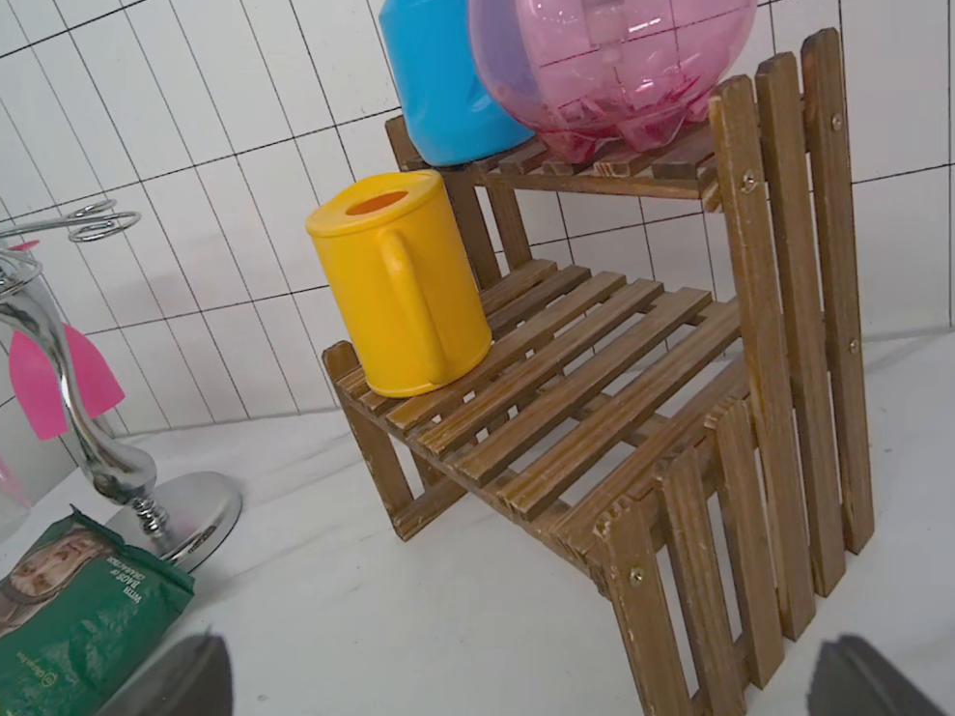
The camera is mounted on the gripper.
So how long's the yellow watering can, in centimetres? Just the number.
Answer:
13.9
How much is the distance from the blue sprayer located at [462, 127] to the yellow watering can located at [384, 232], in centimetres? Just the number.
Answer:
8.0
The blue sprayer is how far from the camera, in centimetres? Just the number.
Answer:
40.6
